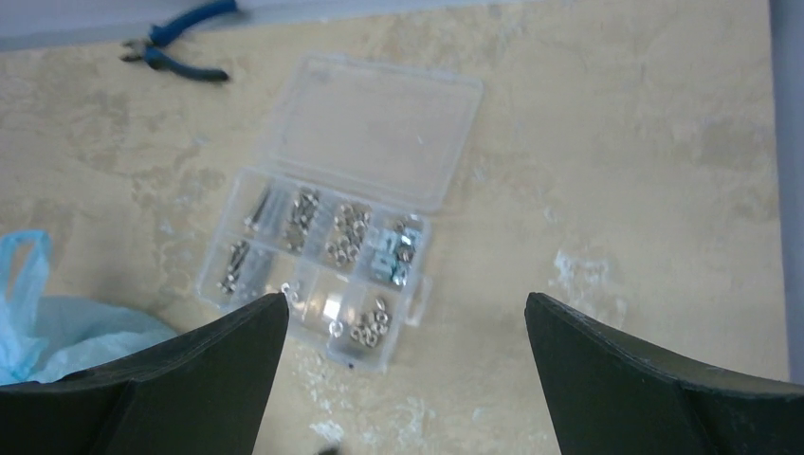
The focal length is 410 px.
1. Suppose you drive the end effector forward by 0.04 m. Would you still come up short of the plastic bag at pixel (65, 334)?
yes
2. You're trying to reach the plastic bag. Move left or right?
My answer: left.
